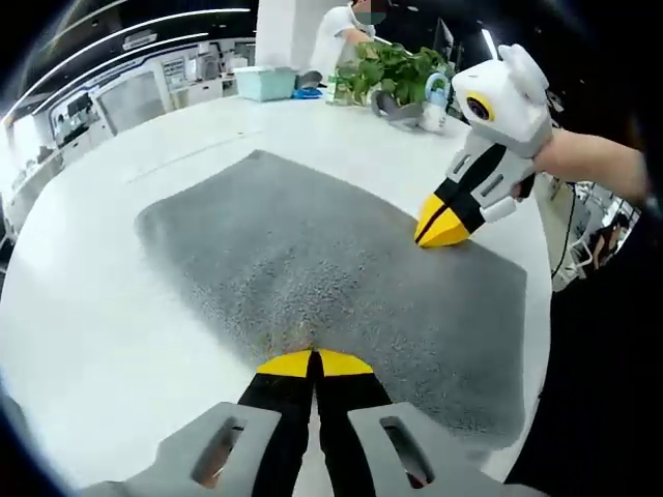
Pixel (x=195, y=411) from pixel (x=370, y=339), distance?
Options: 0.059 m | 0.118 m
0.118 m
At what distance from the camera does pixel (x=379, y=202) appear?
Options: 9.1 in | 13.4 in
9.1 in
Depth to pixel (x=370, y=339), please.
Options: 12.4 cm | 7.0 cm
12.4 cm
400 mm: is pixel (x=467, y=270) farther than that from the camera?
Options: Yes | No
No
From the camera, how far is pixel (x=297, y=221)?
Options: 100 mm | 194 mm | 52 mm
194 mm
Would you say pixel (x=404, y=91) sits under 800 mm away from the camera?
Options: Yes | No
Yes
